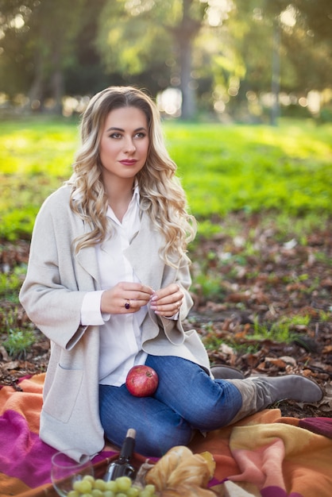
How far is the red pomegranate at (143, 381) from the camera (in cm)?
272.9
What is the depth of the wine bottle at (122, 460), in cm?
224.2
